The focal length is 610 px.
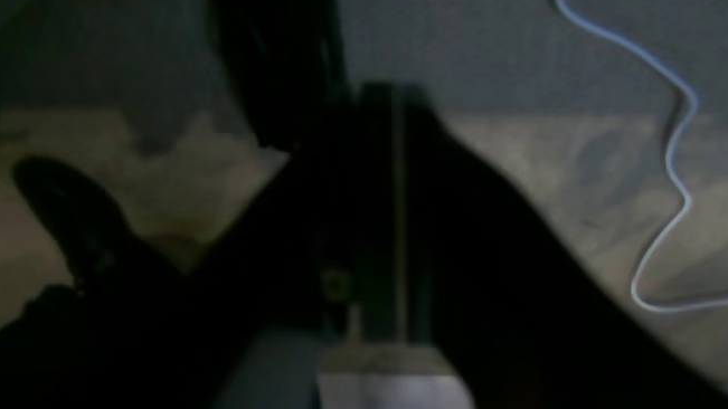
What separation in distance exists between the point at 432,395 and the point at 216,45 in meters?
0.765

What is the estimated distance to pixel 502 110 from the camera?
70.8 cm

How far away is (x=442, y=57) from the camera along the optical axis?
0.658 meters

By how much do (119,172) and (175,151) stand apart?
8.7 centimetres

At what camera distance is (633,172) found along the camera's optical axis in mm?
777

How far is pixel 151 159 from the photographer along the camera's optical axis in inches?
30.53

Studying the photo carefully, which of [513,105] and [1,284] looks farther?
[1,284]

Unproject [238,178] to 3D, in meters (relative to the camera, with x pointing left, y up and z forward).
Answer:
(0.159, 0.034, 0.796)

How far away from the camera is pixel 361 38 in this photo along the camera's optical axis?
64.4 centimetres

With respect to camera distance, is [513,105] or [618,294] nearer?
[513,105]

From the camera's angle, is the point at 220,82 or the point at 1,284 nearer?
the point at 220,82

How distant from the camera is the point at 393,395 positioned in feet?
3.742

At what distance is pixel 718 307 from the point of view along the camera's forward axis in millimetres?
998

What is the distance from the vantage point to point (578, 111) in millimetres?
708

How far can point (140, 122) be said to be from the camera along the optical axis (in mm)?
733

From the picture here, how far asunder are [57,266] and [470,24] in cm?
70.0

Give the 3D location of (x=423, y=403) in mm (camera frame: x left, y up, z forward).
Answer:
(-110, -363, 1132)

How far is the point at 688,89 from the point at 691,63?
0.121ft

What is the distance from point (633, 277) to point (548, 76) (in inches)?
16.96

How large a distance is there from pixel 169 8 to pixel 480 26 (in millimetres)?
319

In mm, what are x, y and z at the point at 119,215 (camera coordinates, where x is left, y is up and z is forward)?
(332, -14, 852)
